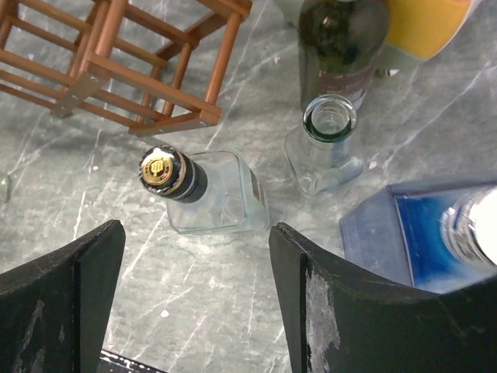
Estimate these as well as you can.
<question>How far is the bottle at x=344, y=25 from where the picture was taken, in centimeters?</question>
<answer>I'd say 25.5 cm.</answer>
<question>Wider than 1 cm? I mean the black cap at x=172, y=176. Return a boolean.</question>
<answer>true</answer>
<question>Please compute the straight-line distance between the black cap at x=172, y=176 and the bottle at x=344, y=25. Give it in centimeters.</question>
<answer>~18.3 cm</answer>
